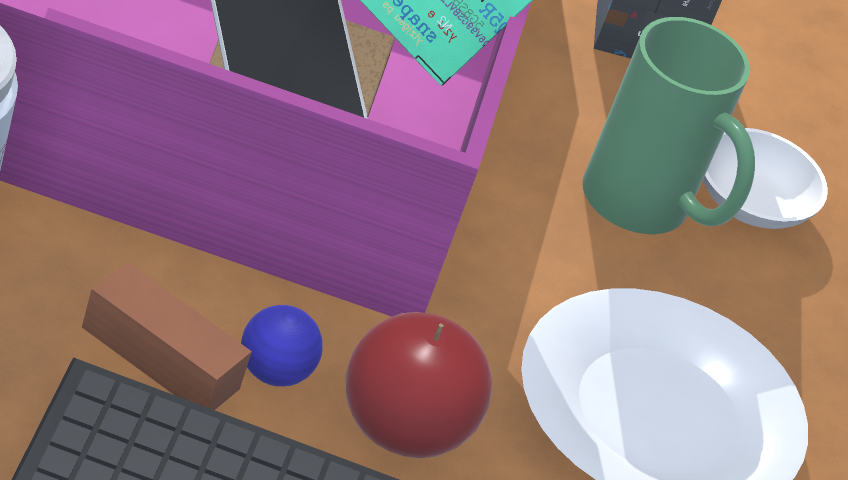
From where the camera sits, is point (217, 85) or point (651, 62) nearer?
point (217, 85)

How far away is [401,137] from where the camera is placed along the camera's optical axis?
1.520 meters

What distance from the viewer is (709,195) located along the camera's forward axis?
174.1cm

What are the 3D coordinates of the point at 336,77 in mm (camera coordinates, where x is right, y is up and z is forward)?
(-49, 90, 1624)

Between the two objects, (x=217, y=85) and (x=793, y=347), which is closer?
(x=217, y=85)

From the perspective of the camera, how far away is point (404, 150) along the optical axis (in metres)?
1.520

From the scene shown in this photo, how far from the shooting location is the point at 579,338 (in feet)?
5.278

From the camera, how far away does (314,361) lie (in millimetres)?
1521

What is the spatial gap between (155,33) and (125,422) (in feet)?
1.053

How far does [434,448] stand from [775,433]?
0.210 m

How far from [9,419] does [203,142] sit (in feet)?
0.603

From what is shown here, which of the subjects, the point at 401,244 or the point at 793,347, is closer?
the point at 401,244

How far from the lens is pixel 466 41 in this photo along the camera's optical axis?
1615 mm

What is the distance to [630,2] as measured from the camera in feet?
5.854

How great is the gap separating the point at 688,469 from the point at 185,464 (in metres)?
0.281

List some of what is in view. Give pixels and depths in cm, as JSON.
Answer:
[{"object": "ball", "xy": [282, 345], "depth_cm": 150.9}, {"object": "plate", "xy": [661, 391], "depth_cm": 160.5}]

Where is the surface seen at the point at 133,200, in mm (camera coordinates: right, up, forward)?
(-157, 21, 1583)

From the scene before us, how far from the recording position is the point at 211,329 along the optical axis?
4.967 ft
